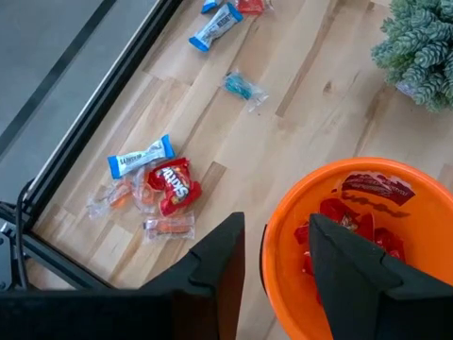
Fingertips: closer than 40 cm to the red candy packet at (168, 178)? yes
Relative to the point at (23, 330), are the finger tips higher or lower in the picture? In the picture, the finger tips appear higher than the point at (23, 330).
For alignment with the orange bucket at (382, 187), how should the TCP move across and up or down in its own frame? Go 11.0 cm right and 5.2 cm down.
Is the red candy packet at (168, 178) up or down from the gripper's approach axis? Move down.
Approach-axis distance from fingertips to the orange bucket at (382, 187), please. About 16.0 cm.
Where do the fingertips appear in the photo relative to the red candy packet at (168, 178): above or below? In the photo, the fingertips are below the red candy packet at (168, 178).
